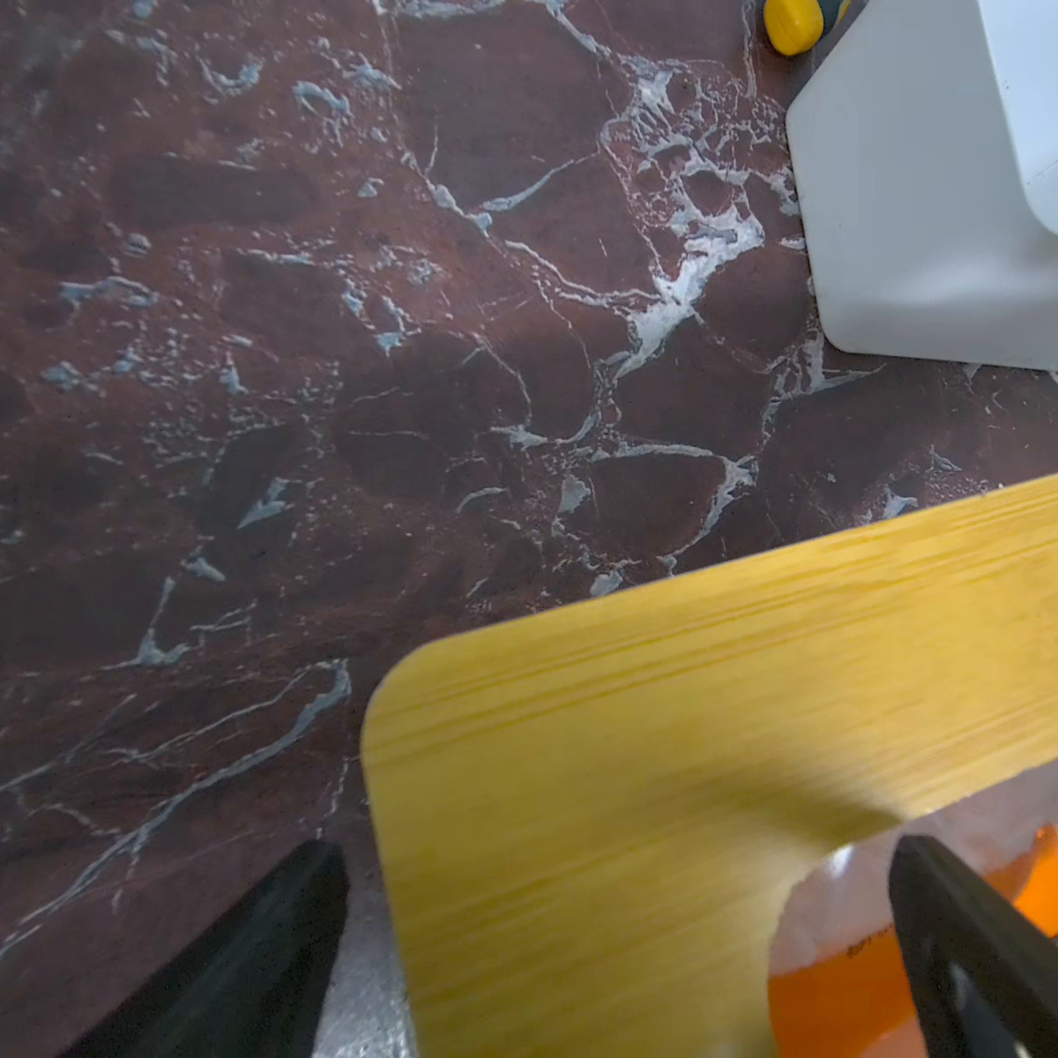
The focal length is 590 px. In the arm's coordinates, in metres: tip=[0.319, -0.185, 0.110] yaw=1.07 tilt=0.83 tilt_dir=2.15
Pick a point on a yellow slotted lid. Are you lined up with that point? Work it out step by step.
Yellow slotted lid: at (825, 660)
Going straight down, the gripper lands at: (617, 862)
Gap right in the image ≈ 0.026 m
Gap up in the image ≈ 0.029 m
Image right, in the arm's axes = (cos(yaw), sin(yaw)) = (cos(1.07), sin(1.07)) = (0.480, 0.877)
Image up, in the arm's axes = (-sin(yaw), cos(yaw)) = (-0.877, 0.480)
Move = gap right × image right + gap up × image up = 0.026 × (0.480, 0.877) + 0.029 × (-0.877, 0.480) = (-0.013, 0.037) m
Target = tip + move = (0.319, -0.185) + (-0.013, 0.037) = (0.306, -0.148) m
Length of the move = √((-0.013)² + 0.037²) = 0.039 m
Lined up (within 0.02 m)? 0.039 ≥ 0.02, so no
